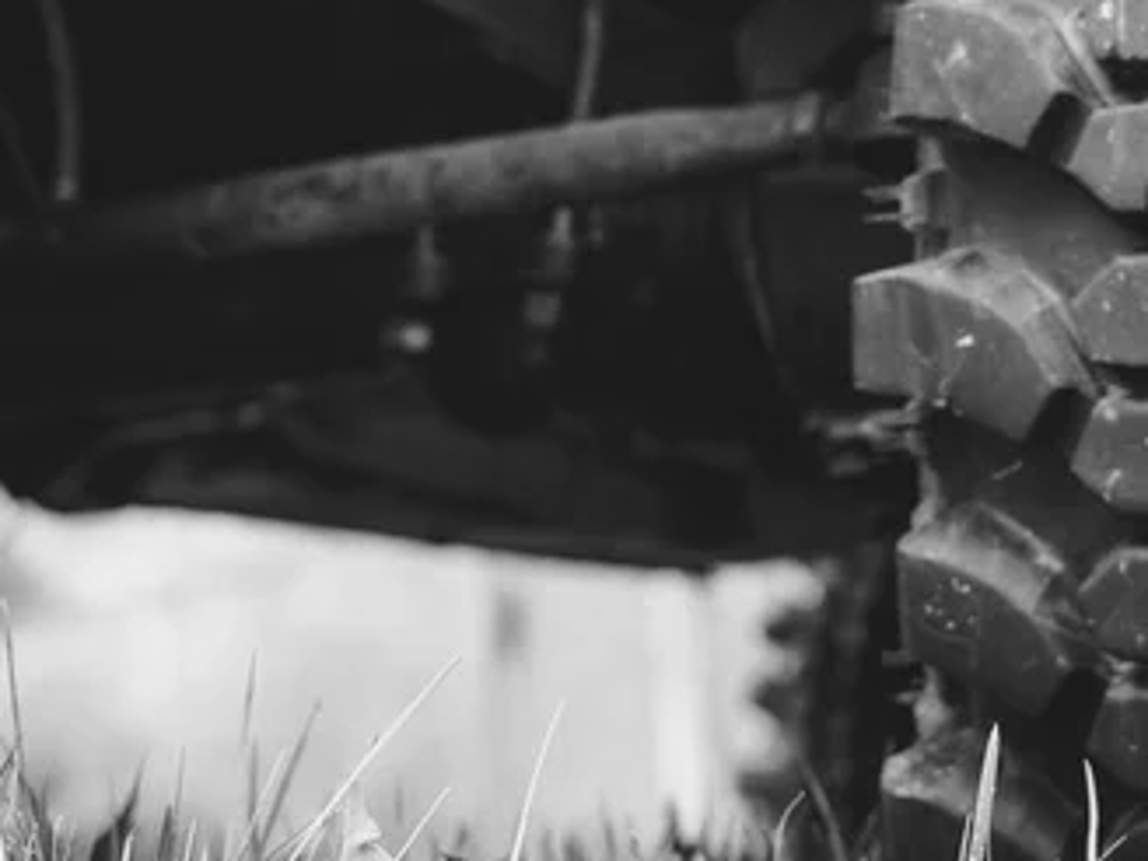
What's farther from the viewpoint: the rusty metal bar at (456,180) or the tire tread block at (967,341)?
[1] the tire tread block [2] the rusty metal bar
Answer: [2] the rusty metal bar
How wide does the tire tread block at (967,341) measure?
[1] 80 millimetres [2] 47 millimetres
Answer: [2] 47 millimetres
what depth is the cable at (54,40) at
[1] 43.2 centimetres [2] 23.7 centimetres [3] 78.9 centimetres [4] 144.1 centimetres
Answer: [4] 144.1 centimetres
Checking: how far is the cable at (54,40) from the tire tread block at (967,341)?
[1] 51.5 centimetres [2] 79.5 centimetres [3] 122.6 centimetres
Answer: [1] 51.5 centimetres
